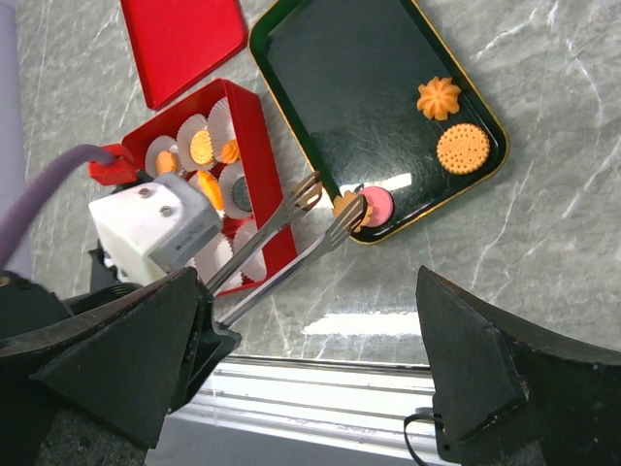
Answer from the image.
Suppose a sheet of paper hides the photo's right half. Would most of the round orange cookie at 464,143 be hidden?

Yes.

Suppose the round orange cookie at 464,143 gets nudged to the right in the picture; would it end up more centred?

No.

